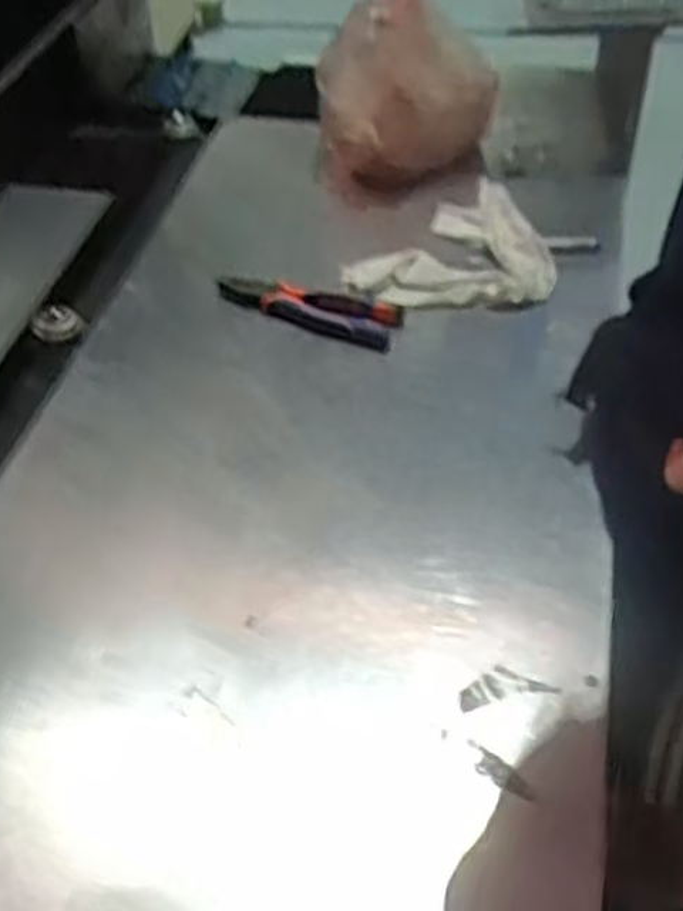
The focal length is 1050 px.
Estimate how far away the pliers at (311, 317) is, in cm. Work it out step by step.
Opposite edges: (216, 281), (399, 327)
True size parallel to the image plane ≈ 18.4 cm
Size in pixels = √((399 − 216)² + (327 − 281)²) = 189 px
Depth = focal length × true size / size in pixels = 1050 × 18.4 / 189 = 102.2 cm
